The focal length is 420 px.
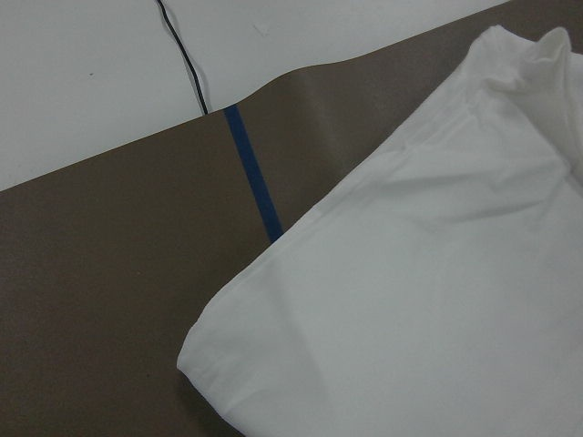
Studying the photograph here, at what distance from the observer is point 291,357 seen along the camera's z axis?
237 millimetres

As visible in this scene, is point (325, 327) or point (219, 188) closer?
point (325, 327)

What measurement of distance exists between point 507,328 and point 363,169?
0.122 m

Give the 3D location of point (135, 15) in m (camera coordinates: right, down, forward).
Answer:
(-0.179, -0.235, 0.482)

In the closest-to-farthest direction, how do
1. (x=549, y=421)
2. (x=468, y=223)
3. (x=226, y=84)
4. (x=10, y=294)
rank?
(x=549, y=421)
(x=468, y=223)
(x=10, y=294)
(x=226, y=84)

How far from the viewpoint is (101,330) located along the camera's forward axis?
263 mm

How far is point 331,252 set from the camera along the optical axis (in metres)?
0.256

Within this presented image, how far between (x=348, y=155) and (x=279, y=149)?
47 millimetres

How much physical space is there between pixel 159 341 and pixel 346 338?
11.3 centimetres

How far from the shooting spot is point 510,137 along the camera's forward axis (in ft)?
0.900

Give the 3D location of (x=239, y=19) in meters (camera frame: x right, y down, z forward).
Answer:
(-0.058, -0.221, 0.463)

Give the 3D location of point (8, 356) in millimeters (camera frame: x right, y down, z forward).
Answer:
(-178, 85, 265)

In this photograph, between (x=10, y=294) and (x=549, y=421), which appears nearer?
(x=549, y=421)

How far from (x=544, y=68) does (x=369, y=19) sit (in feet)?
0.715

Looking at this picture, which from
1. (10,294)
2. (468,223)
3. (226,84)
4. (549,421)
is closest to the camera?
(549,421)

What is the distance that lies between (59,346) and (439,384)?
22.7 centimetres

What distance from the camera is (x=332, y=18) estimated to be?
449mm

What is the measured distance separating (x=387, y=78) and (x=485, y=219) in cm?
11.9

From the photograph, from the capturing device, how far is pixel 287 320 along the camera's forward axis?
0.795 feet

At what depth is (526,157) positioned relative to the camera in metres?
0.269

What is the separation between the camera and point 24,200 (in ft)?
0.984

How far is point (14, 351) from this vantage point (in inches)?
10.44

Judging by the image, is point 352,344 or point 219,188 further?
point 219,188
